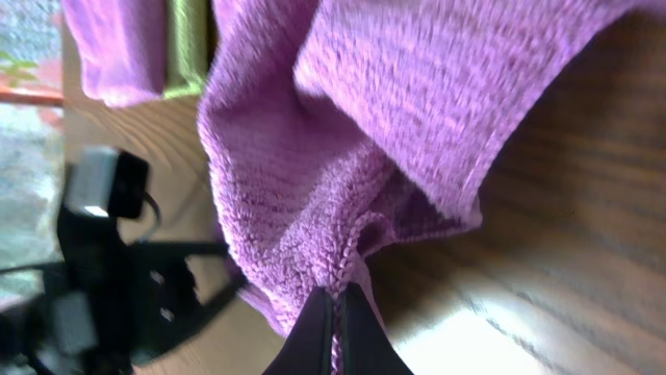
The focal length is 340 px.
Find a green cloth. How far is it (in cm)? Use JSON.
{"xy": [188, 16], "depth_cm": 24.4}
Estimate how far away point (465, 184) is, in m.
0.100
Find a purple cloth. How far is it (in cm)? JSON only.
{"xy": [117, 26], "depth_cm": 25.4}
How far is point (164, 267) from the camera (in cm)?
18.8
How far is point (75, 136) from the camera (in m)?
0.589
